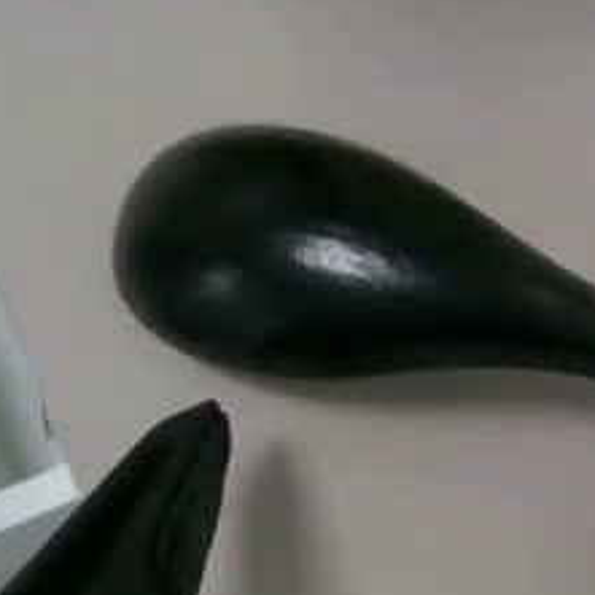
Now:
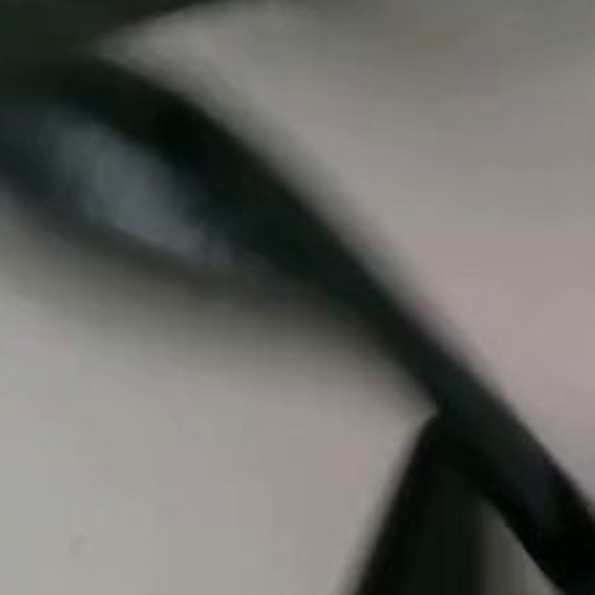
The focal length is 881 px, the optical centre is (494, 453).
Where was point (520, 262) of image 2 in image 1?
[498, 95]
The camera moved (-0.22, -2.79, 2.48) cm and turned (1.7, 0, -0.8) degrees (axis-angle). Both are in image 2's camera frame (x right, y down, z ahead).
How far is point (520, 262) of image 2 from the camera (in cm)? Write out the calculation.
Match in image 1: (498, 95)
Lens distortion: small
Without the rotation = (498, 95) rotated by (-1.7, 0, 0.8) degrees = (503, 125)
Shift in y = 125 - 262 = -137 px
Pixels from centre = 125 - 453 = -328 px
Depth = (focal length * move down - pixels from centre * move ahead) / shift = (881 * (-2.79) - (-328) * 2.48) / (-137) = (-2457.99 - (-813.44)) / (-137) = -1644.55 / (-137) = 12.0 cm
